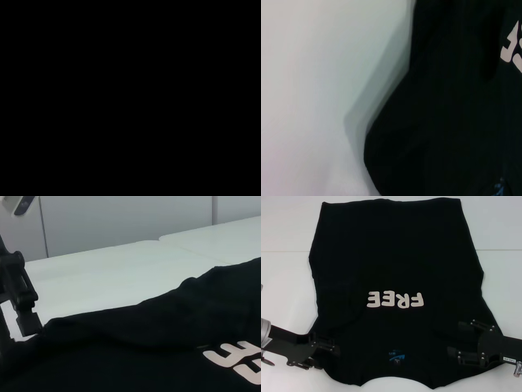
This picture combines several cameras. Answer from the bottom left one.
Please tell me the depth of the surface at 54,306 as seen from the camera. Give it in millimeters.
about 575 millimeters

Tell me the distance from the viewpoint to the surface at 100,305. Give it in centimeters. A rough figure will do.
about 57 centimeters

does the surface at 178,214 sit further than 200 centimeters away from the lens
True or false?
false

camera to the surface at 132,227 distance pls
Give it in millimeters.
about 986 millimeters

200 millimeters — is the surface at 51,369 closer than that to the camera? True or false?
false

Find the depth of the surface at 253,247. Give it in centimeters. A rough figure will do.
about 79 centimeters

